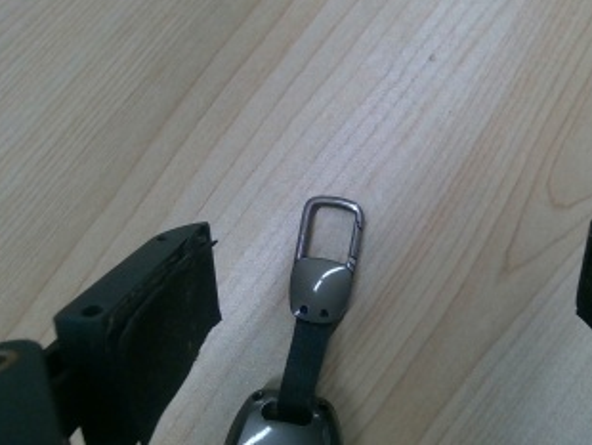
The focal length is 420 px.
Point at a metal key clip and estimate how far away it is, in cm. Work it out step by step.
Location: (321, 275)
Edge pixels: (314, 322), (337, 198)
Span in the image = sqrt((337 - 314)^2 + (322 - 198)^2) = 126 px
Actual span ≈ 4.3 cm
Distance from the camera = focal length * actual span / span in the image = 420 * 4.3 / 126 = 14.3 cm
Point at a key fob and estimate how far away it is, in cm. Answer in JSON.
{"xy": [251, 426], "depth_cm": 12.8}
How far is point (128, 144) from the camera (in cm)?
15.3
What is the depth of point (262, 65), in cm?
15.3
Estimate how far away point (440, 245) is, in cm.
14.4
